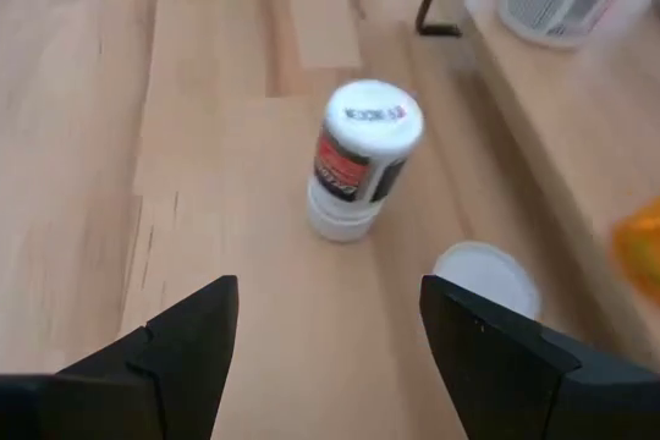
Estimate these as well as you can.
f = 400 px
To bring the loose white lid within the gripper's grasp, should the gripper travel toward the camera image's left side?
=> no
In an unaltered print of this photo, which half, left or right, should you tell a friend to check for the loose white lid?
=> right
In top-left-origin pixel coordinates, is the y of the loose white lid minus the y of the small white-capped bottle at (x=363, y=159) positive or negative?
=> positive
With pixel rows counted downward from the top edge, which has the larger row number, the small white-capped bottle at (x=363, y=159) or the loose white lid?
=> the loose white lid
